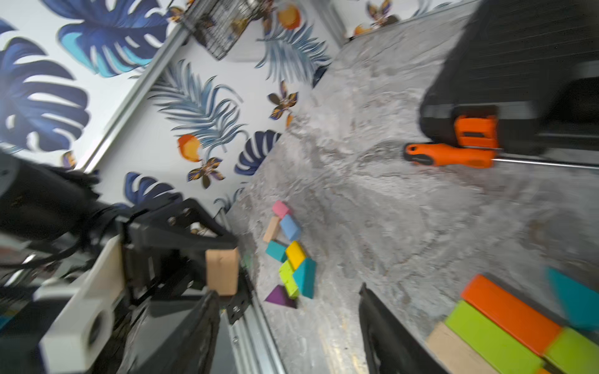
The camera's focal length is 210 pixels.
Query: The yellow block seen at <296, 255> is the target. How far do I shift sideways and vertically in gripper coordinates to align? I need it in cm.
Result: 0.9 cm right and 20.8 cm down
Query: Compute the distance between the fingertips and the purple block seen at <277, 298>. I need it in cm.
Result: 30.6 cm
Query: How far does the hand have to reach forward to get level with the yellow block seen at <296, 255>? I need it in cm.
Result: 24.0 cm
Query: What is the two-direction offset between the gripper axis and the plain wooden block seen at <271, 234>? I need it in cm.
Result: 4.7 cm left and 23.2 cm down
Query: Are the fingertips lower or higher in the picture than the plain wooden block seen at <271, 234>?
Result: lower
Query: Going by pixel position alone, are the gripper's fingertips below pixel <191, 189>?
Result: yes
